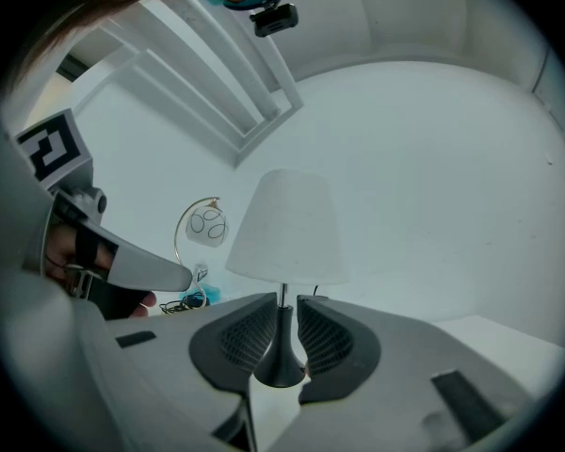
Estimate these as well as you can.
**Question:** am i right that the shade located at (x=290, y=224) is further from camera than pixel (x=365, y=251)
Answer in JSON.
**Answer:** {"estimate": false}

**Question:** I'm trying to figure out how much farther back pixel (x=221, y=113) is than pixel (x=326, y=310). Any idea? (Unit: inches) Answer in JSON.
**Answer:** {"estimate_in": 29.8}

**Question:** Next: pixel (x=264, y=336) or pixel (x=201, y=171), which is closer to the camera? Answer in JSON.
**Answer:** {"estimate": "pixel (x=264, y=336)"}

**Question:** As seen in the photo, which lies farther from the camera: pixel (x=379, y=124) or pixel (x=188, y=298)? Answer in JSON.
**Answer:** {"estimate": "pixel (x=379, y=124)"}

